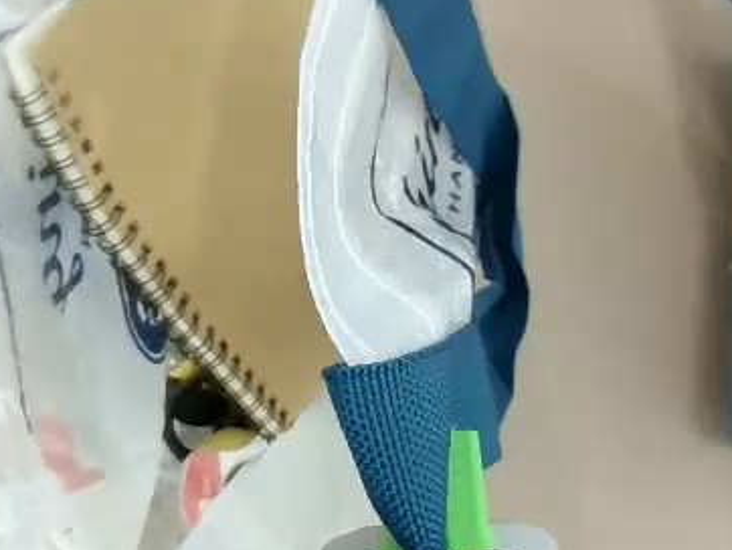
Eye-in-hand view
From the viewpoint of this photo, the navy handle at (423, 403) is 11.7 centimetres away.
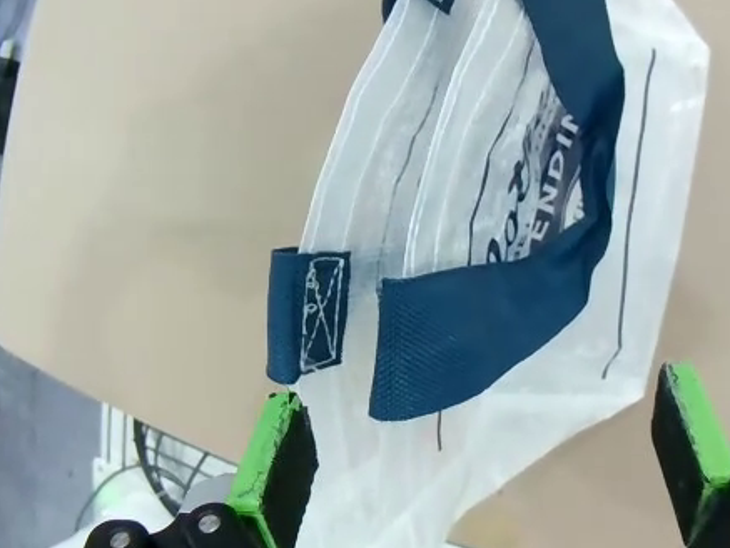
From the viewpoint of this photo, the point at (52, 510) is 154.2 centimetres away.
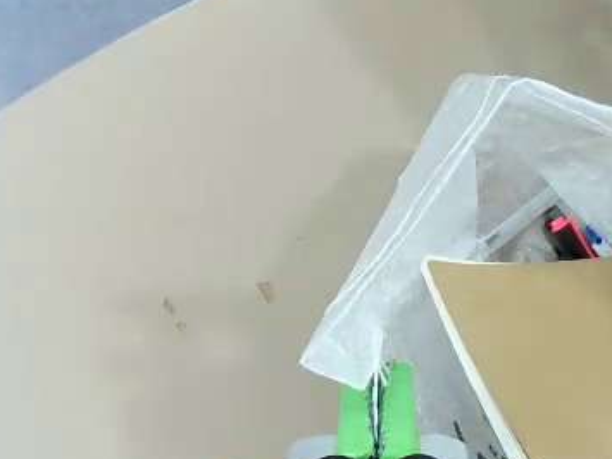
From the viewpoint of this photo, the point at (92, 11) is 140.4 centimetres away.
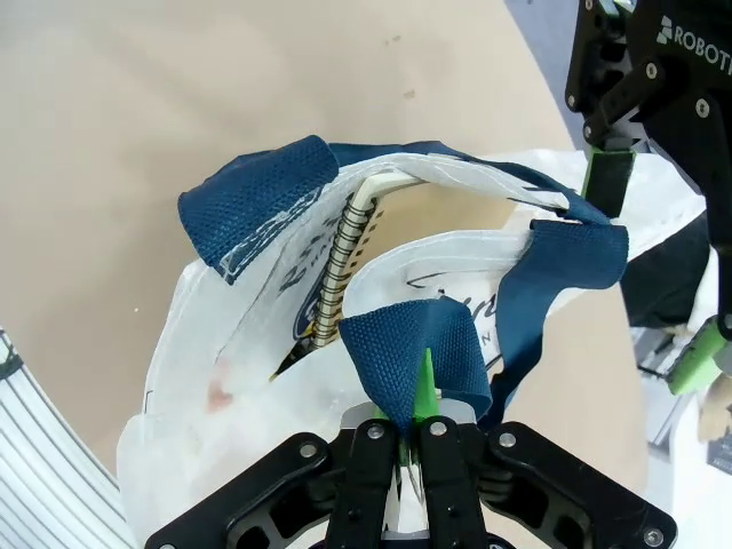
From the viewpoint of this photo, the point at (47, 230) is 24.9 centimetres away.
